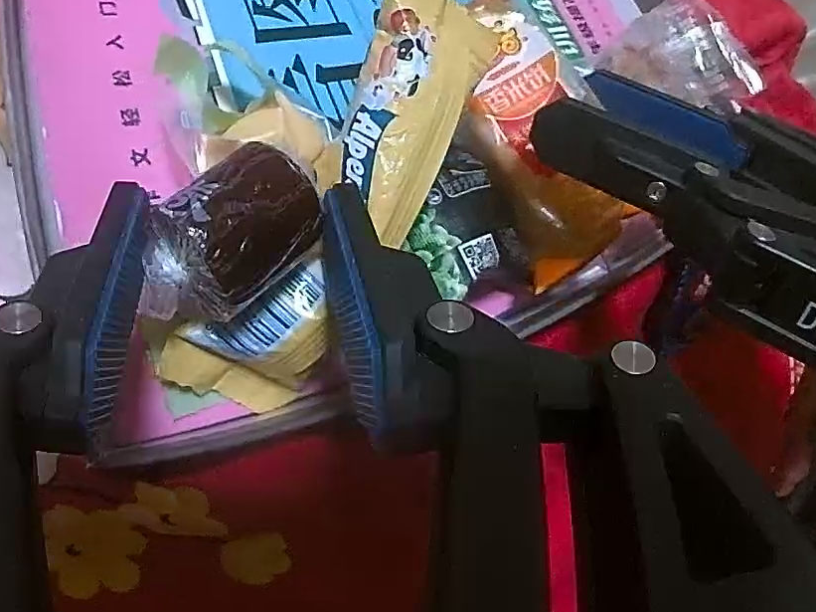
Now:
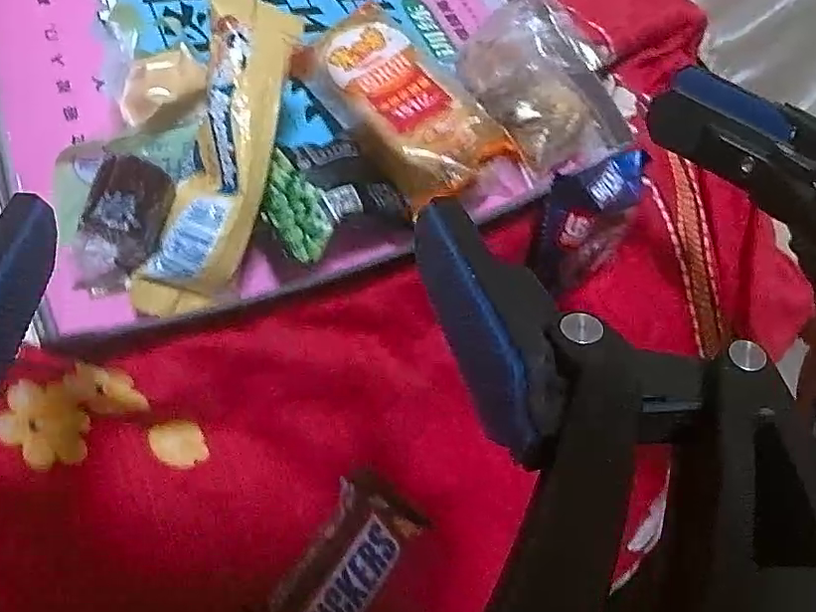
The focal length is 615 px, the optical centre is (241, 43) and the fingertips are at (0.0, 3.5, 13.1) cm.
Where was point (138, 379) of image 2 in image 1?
[215, 498]
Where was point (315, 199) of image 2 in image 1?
[448, 249]
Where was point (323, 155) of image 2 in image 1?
[456, 186]
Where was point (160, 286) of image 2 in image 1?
[248, 372]
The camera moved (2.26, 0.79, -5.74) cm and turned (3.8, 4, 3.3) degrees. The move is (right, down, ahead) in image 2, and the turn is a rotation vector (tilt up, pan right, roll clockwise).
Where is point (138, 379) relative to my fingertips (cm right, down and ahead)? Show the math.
In image 1: (215, 498)
Lens distortion: too large to triangulate
Estimated depth ~ 15.6 cm
Right of the camera ~ -3.0 cm
Down from the camera ~ 9.7 cm
Offset = (right, down, depth) - fingertips = (-3.0, 9.7, 15.6) - (0.0, 3.5, 13.1) = (-3.0, 6.2, 2.5) cm
Between the fingers? no
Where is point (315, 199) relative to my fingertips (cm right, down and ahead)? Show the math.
In image 1: (448, 249)
Lens distortion: too large to triangulate
Estimated depth ~ 19.6 cm
Right of the camera = (x - centre x) * depth / focal length = (315 - 241) * 19.6 / 615 = 2.4 cm
Down from the camera = (y - centre y) * depth / focal length = (199 - 43) * 19.6 / 615 = 5.0 cm
Offset = (right, down, depth) - fingertips = (2.4, 5.0, 19.6) - (0.0, 3.5, 13.1) = (2.4, 1.5, 6.5) cm
Between the fingers? no
